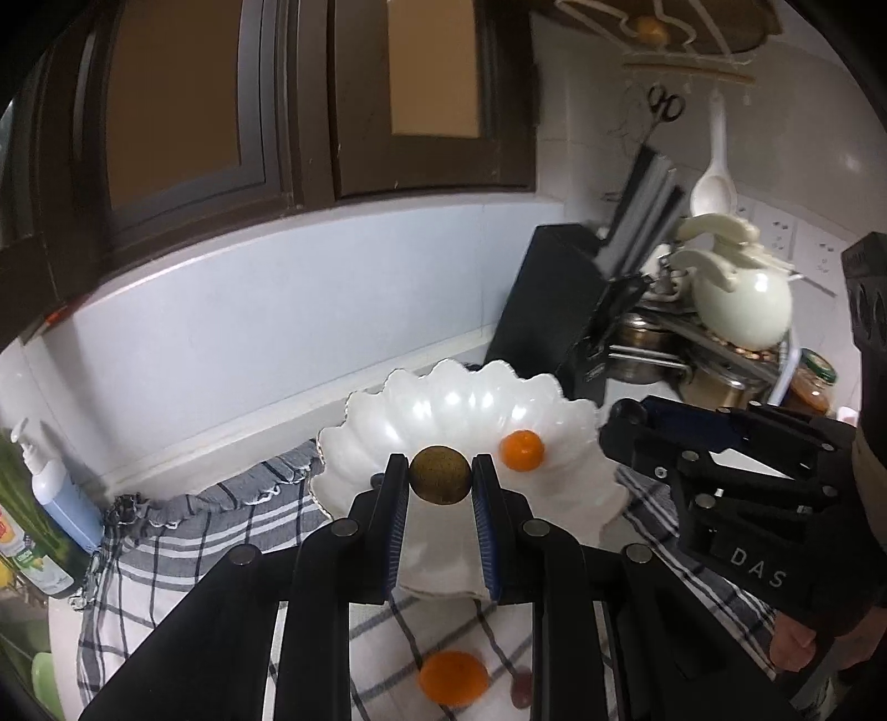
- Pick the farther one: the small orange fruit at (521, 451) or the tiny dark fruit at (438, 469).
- The small orange fruit.
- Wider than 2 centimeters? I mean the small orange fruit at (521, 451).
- Yep.
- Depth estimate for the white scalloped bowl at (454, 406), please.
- About 40.3 centimeters.
